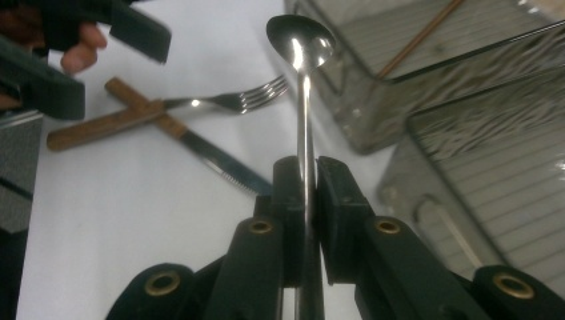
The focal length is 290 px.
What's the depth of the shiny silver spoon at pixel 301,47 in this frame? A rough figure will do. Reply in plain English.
The shiny silver spoon at pixel 301,47 has a depth from the camera of 13 cm.

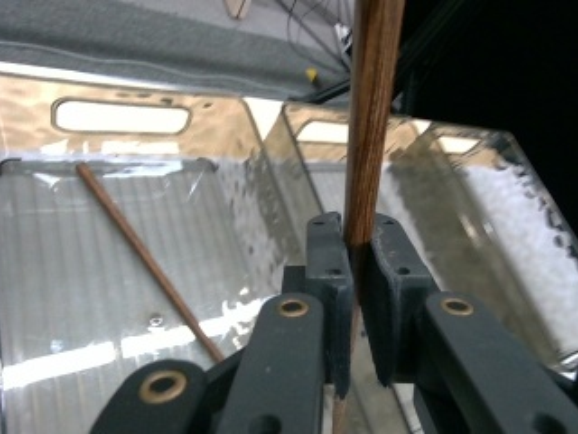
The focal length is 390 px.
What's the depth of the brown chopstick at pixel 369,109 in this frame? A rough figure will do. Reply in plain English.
The brown chopstick at pixel 369,109 has a depth from the camera of 7 cm.

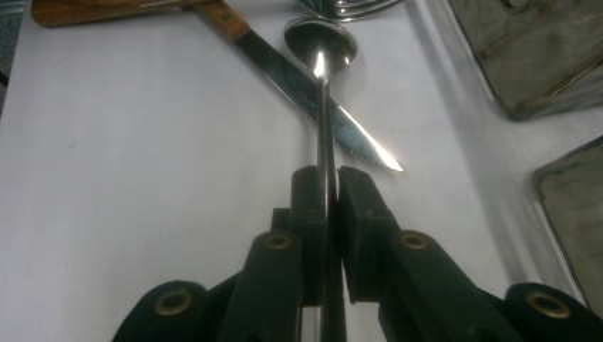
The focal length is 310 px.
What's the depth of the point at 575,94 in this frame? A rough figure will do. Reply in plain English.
The point at 575,94 has a depth from the camera of 13 cm.

